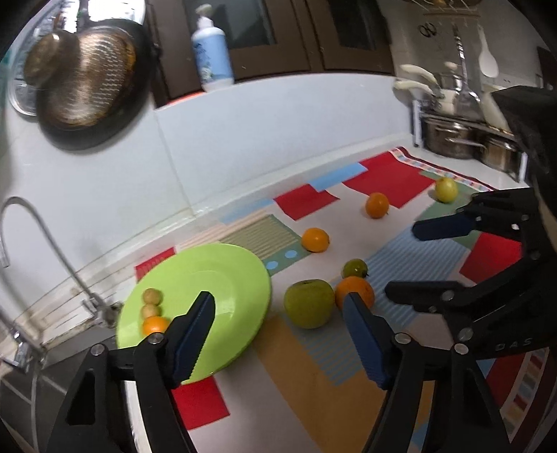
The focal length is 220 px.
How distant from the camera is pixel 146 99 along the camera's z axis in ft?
0.848

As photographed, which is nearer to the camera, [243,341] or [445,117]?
[243,341]

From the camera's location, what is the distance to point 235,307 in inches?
9.33

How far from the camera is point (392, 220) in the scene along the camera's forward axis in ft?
1.042

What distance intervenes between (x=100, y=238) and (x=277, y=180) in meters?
0.365

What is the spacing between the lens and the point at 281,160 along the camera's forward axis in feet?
1.430

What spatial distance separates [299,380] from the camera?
0.157 meters

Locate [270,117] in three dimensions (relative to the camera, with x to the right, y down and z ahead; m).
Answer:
(-0.014, -0.210, 0.385)

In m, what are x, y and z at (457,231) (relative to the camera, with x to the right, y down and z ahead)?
(0.143, 0.002, 0.132)

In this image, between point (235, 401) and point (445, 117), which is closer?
point (235, 401)

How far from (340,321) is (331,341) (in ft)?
0.079

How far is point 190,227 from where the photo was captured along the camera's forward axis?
0.377 metres

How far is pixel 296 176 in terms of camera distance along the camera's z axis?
44.8 centimetres

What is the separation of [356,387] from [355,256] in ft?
0.549

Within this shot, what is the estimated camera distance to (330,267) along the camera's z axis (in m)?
0.268

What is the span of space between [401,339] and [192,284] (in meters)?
0.277

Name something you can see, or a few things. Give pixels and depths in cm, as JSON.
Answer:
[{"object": "lime-green plate", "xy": [224, 277], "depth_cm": 28.0}, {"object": "green apple", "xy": [309, 304], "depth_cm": 18.1}]

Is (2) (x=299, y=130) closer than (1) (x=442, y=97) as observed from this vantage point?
Yes
